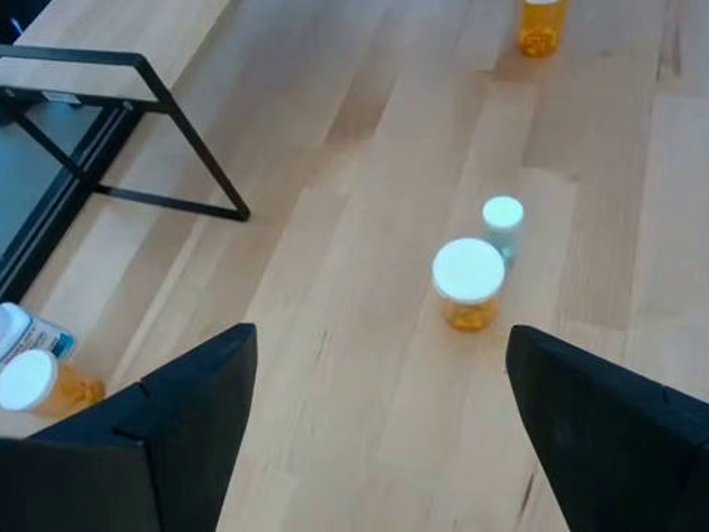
**Question:** Tell me how much more distant the point at <46, 160> is than the point at <133, 300>.
**Answer:** 148.3 cm

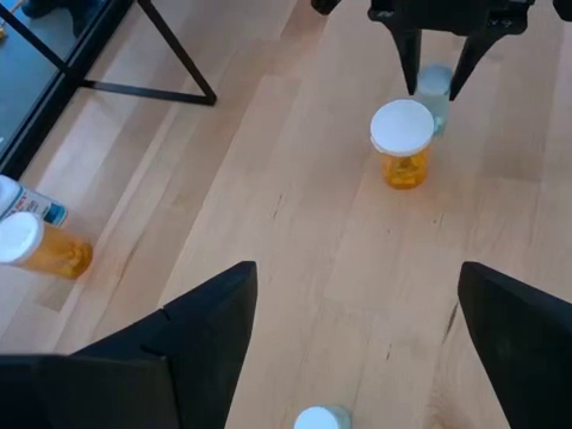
**Question:** Tell me how much more distant the point at <157, 263> is than the point at <464, 175>.
**Answer:** 5.5 cm

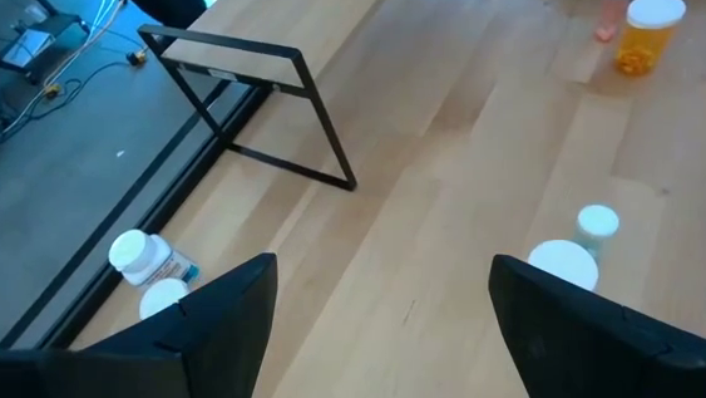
**Question:** Tell me how much more distant the point at <124, 25> is than the point at <587, 318>.
**Answer:** 272.3 cm

